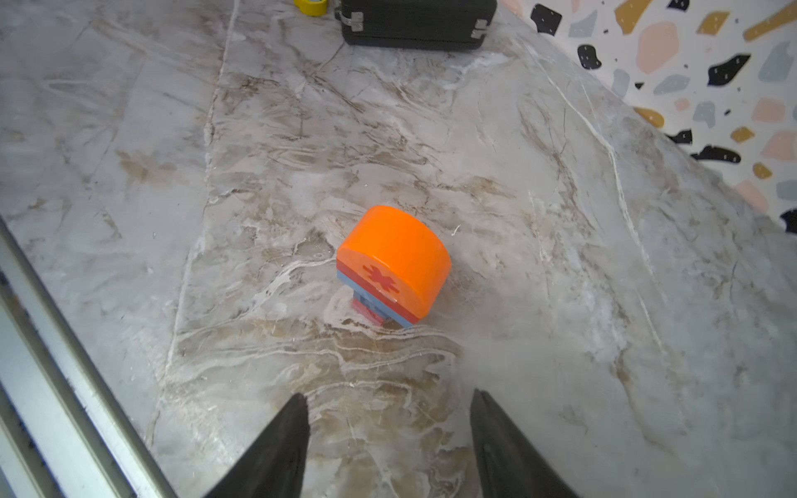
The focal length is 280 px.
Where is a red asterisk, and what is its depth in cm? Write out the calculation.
Position in the image: (381, 279)
Edge pixels: (363, 265), (398, 292)
Size in pixels = √((398 − 363)² + (292 − 265)²) = 44 px
Actual size ≈ 2.4 cm
Depth = focal length × actual size ÷ size in pixels = 280 × 2.4 ÷ 44 = 15.3 cm
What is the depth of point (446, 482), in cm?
22.4
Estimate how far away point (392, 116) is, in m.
0.355
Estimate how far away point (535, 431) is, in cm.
25.0
